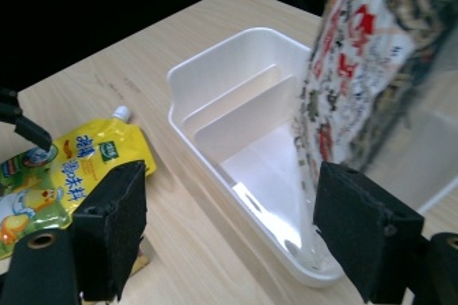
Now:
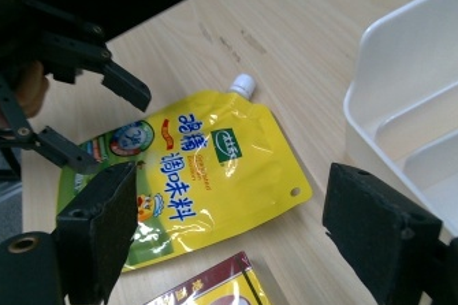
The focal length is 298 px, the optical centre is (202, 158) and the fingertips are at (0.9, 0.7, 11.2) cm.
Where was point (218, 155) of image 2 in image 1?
[102, 157]
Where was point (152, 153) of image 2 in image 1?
[55, 162]
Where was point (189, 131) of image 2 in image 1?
[83, 146]
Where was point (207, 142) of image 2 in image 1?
[95, 151]
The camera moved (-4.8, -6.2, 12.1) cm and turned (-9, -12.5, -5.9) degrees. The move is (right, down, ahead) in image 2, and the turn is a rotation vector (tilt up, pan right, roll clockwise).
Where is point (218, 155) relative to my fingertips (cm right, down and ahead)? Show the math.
In image 1: (102, 157)
Lens distortion: small
With the camera's turn undone = (102, 157) rotated by (9, 12.5, 5.9) degrees = (172, 104)
Disparity in y = 104 - 155 = -51 px
Pixels from centre = 104 - 158 = -54 px
Depth = (focal length * move down - pixels from centre * move ahead) / disparity = (298 * (-6.2) - (-54) * 12.1) / (-51) = (-1847.6 - (-653.4)) / (-51) = -1194.2 / (-51) = 23.4 cm
Right of the camera = (x - centre x) * depth / focal length = (218 - 202) * 23.4 / 298 = 1.3 cm
Down from the camera = (y - centre y) * depth / focal length = (155 - 158) * 23.4 / 298 = -0.2 cm
Offset = (right, down, depth) - fingertips = (1.3, -0.2, 23.4) - (0.9, 0.7, 11.2) = (0.4, -0.9, 12.2) cm
Between the fingers? no
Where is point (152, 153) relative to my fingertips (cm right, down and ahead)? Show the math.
In image 1: (55, 162)
Lens distortion: small
With the camera's turn undone = (55, 162) rotated by (9, 12.5, 5.9) degrees = (130, 105)
Disparity in y = 105 - 153 = -48 px
Pixels from centre = 105 - 158 = -53 px
Depth = (focal length * move down - pixels from centre * move ahead) / disparity = (298 * (-6.2) - (-53) * 12.1) / (-48) = (-1847.6 - (-641.3)) / (-48) = -1206.3 / (-48) = 25.1 cm
Right of the camera = (x - centre x) * depth / focal length = (152 - 202) * 25.1 / 298 = -4.2 cm
Down from the camera = (y - centre y) * depth / focal length = (153 - 158) * 25.1 / 298 = -0.4 cm
Offset = (right, down, depth) - fingertips = (-4.2, -0.4, 25.1) - (0.9, 0.7, 11.2) = (-5.1, -1.1, 13.9) cm
Between the fingers? no
